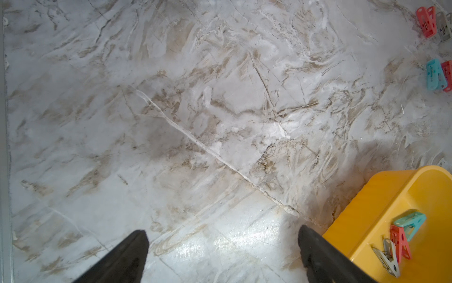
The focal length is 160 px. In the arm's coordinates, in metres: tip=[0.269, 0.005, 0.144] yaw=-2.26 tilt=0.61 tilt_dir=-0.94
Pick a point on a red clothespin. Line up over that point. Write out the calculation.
Red clothespin: at (399, 240)
Spot straight below the gripper: (207, 197)
Gap right in the image ≈ 0.313 m
Gap up in the image ≈ -0.072 m
Image right, in the arm's axes = (cos(yaw), sin(yaw)) = (cos(-2.26), sin(-2.26)) = (-0.636, -0.772)
Image up, in the arm's axes = (-sin(yaw), cos(yaw)) = (0.772, -0.636)
Move = gap right × image right + gap up × image up = 0.313 × (-0.636, -0.772) + (-0.072) × (0.772, -0.636) = (-0.255, -0.196) m
New position = tip + move = (0.269, 0.005) + (-0.255, -0.196) = (0.014, -0.191) m
Distance to move = √((-0.255)² + (-0.196)²) = 0.322 m
Lined up to begin with (within 0.02 m)? 0.322 ≥ 0.02, so no
